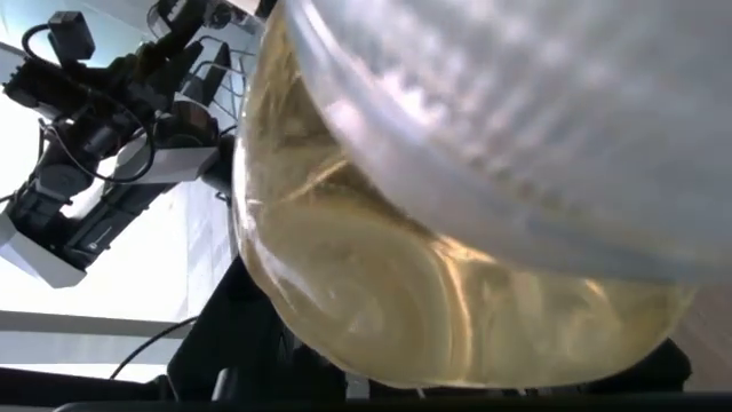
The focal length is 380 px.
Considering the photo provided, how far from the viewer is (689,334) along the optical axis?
0.904ft

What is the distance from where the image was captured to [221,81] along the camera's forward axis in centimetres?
310.5
